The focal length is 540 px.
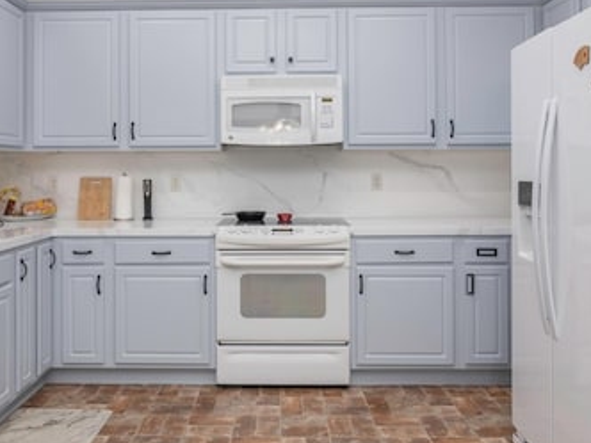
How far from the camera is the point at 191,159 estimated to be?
3.77m

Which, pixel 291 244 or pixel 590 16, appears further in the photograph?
pixel 291 244

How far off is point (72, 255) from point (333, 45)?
6.77 feet

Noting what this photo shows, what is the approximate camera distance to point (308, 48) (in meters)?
3.41

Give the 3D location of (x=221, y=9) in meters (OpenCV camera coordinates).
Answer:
(-0.48, -1.37, 3.36)

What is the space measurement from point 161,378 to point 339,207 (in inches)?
62.5

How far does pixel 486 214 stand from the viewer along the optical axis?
12.7ft

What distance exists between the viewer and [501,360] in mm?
3330

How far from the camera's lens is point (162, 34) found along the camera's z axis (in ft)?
11.1

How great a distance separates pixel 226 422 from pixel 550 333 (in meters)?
1.58

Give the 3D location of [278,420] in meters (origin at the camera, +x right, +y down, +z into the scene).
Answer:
(-0.09, 0.99, 2.87)

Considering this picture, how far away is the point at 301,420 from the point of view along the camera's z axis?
2.88 meters

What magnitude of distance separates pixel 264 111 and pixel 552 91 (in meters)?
1.76

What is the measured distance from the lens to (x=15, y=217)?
139 inches

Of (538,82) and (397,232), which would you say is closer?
(538,82)

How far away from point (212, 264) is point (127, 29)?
161cm

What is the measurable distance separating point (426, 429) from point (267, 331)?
970 mm

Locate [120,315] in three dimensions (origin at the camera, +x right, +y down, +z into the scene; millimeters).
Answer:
(-1033, 541, 3236)

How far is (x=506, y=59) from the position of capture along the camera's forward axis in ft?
11.3

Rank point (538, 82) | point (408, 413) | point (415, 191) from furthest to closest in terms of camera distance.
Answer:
point (415, 191), point (408, 413), point (538, 82)

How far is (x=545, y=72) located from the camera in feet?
7.02

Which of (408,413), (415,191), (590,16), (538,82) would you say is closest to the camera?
(590,16)

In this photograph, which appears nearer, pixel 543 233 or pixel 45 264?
pixel 543 233
